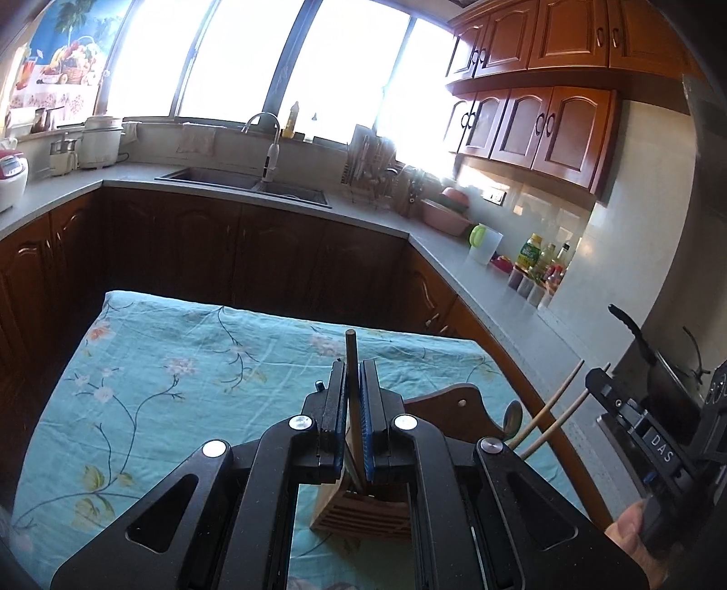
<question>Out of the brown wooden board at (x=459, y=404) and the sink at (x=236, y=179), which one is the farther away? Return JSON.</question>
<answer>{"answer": "sink"}</answer>
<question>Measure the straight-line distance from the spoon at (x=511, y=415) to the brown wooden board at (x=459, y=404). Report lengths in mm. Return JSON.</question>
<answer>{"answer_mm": 68}</answer>
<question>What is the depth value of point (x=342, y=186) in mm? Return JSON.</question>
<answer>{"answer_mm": 1434}</answer>
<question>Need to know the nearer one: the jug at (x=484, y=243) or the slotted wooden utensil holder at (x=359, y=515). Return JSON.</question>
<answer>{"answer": "slotted wooden utensil holder"}</answer>
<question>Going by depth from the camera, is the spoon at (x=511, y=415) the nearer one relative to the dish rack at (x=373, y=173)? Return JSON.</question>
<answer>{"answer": true}</answer>
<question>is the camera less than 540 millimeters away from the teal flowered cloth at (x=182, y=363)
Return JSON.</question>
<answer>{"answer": true}</answer>
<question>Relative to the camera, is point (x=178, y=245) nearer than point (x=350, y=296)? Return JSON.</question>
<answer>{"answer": true}</answer>
